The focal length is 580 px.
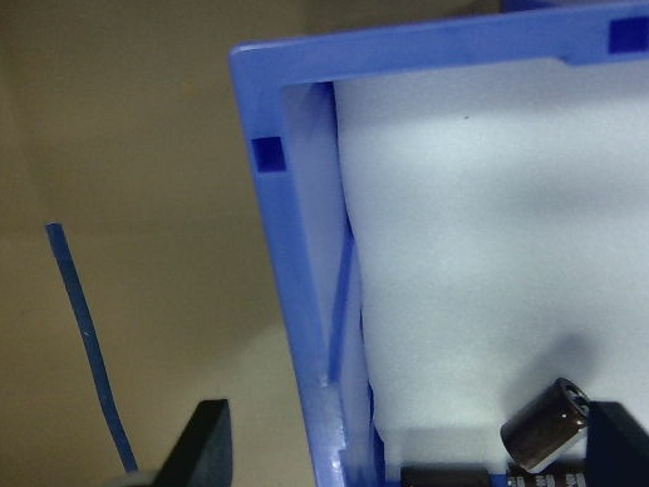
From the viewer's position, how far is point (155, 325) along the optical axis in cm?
35.2

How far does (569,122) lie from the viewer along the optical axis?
0.817 feet

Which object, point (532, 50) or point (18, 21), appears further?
point (18, 21)

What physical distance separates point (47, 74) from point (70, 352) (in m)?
0.168

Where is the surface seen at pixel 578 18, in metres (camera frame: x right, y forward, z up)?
(0.061, 0.135, 0.054)

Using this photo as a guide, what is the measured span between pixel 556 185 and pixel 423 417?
14.9cm

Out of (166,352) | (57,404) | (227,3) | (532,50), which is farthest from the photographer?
(57,404)

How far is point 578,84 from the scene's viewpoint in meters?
0.241

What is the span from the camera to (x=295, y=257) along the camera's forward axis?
17.1cm

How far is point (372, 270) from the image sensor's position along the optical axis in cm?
29.0

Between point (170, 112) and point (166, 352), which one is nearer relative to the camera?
point (170, 112)

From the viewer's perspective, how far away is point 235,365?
358 millimetres

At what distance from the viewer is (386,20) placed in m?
0.269

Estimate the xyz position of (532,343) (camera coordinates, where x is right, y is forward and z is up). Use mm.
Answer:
(109, 300, -52)

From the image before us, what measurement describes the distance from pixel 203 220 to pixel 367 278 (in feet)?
0.315

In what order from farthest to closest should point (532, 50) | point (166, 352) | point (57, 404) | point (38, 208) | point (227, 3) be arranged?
point (57, 404) → point (166, 352) → point (38, 208) → point (227, 3) → point (532, 50)

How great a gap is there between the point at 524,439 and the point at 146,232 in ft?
0.762

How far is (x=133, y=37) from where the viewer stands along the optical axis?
0.283 m

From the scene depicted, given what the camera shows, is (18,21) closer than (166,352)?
Yes

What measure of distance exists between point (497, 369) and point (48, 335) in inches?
10.48

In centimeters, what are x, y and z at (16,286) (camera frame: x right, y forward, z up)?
(-18.0, 35.0, -2.5)

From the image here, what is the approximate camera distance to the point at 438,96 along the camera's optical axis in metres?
0.248

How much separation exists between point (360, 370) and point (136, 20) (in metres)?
0.200
